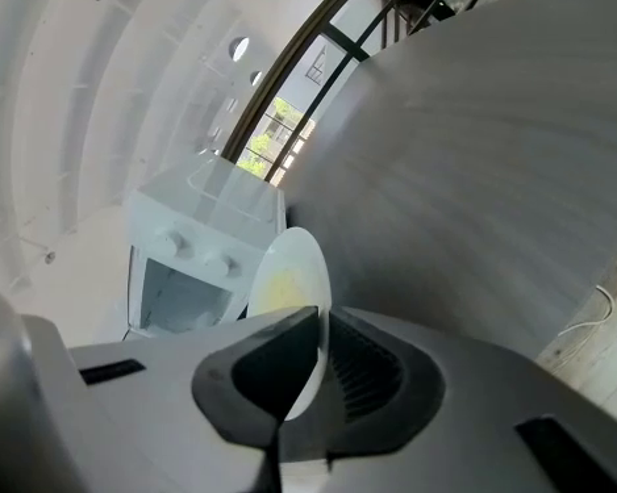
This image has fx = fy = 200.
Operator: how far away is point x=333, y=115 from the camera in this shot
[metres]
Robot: 0.546 m
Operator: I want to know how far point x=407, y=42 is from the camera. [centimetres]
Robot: 28.5 cm
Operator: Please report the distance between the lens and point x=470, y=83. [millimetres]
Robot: 128 mm
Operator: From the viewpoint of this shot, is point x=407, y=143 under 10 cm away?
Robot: no
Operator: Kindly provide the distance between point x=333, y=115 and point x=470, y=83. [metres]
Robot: 0.498 m
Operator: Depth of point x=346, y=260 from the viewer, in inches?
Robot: 8.8 in
